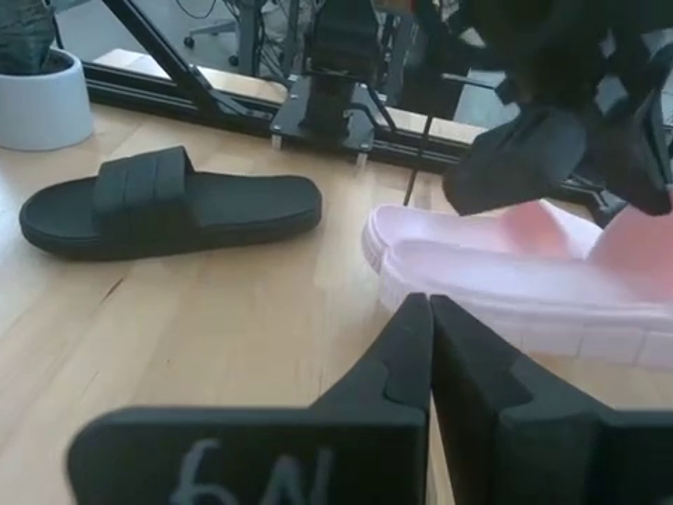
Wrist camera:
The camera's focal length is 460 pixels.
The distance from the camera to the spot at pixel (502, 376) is 2.6 in.
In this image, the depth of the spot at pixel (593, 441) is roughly 1.5 in.
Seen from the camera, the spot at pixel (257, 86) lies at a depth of 27.4 in.
